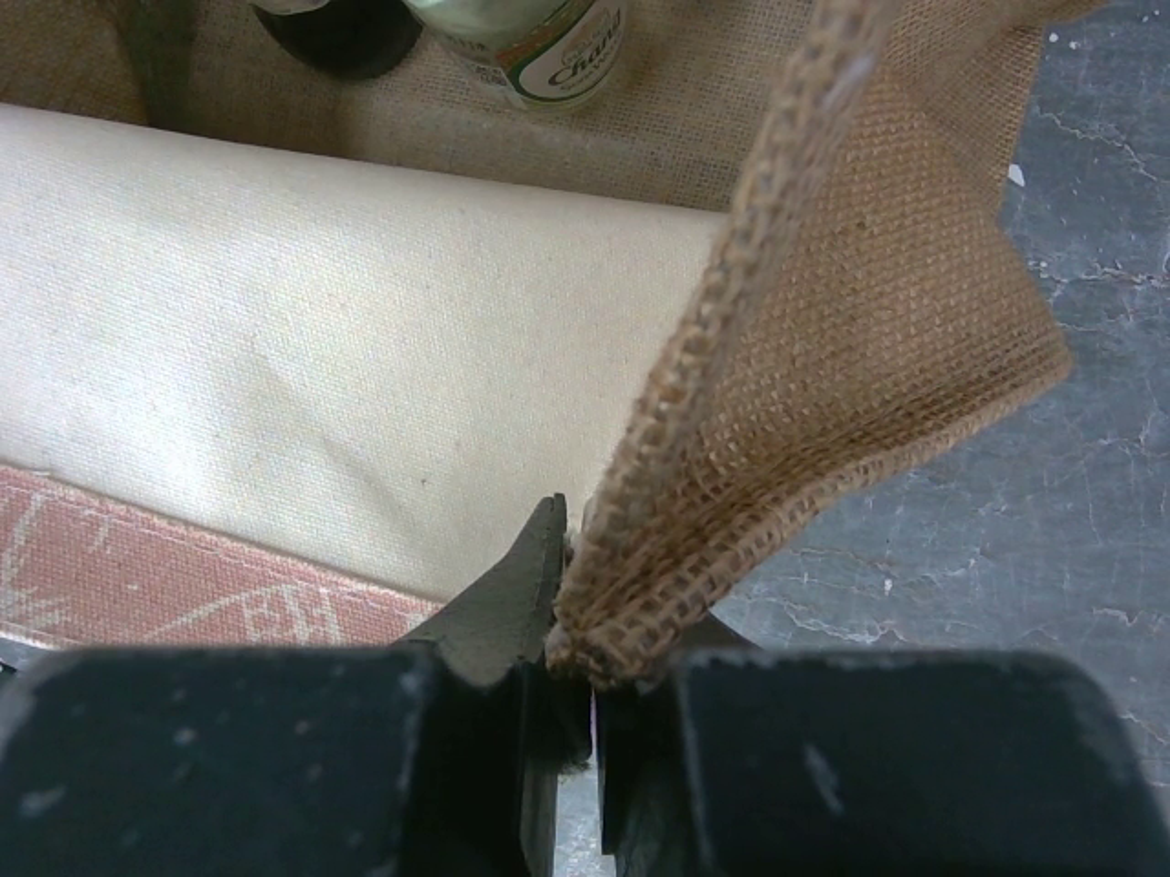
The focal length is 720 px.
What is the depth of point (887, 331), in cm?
10.5
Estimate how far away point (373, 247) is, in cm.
14.6
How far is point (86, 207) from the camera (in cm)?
14.7
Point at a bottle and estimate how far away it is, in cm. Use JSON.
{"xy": [348, 37], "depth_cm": 25.2}
